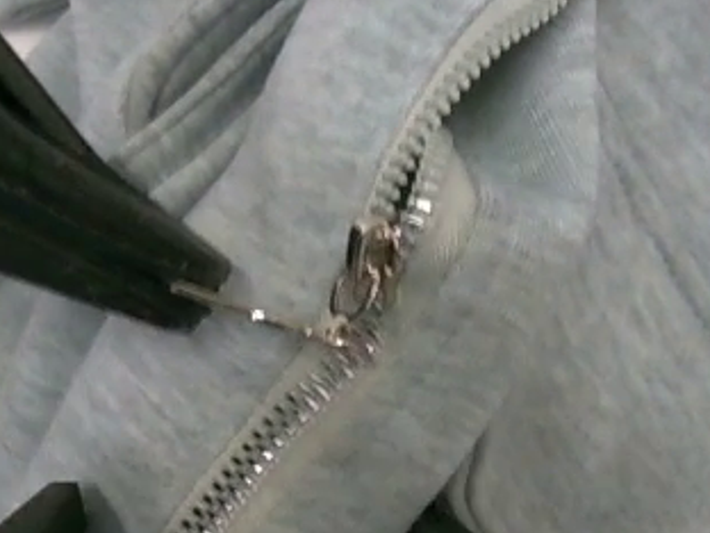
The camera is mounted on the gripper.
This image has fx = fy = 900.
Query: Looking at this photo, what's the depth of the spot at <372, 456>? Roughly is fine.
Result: about 13 cm
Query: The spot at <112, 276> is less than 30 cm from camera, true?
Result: yep
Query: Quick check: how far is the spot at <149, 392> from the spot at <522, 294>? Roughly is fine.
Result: about 6 cm
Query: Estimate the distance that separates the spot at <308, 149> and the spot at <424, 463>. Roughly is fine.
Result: about 5 cm
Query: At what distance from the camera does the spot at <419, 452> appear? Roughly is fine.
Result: about 13 cm
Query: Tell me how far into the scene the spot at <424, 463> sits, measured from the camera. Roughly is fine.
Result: about 13 cm
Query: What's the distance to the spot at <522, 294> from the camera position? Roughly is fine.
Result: about 13 cm
